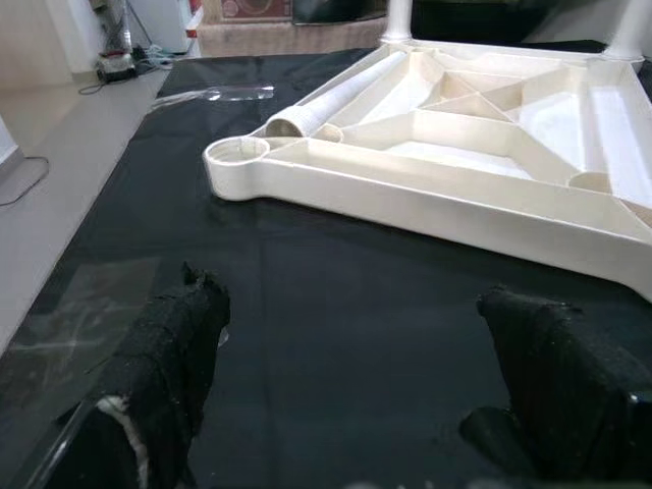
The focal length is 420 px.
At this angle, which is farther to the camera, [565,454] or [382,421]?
[382,421]

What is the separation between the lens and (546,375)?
0.255 ft

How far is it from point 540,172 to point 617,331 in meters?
0.162

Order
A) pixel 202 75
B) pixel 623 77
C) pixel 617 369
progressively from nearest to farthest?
pixel 617 369, pixel 623 77, pixel 202 75

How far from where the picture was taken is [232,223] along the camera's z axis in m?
0.322

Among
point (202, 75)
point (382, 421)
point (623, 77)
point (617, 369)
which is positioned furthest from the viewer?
point (202, 75)

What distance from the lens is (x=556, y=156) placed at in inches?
13.25

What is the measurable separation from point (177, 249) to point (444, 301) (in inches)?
7.45

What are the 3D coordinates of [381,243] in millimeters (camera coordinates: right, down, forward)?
(36, -1, 298)

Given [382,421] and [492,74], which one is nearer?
[382,421]

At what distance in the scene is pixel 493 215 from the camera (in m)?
0.268

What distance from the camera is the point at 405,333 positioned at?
234 mm

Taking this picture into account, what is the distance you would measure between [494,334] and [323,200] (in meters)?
0.240

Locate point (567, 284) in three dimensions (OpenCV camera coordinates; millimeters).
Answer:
(147, 24, 258)

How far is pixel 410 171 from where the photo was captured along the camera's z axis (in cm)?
32.2

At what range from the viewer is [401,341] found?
0.230 meters

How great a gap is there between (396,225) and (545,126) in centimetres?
24.0

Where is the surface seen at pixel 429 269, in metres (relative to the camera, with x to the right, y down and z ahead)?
(0.065, 0.016, 0.275)

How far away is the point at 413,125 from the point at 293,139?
0.131 metres

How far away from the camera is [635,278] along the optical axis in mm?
252

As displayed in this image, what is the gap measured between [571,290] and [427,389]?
0.390 feet

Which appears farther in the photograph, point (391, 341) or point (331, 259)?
point (331, 259)

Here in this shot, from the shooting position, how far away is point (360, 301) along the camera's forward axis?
10.06 inches
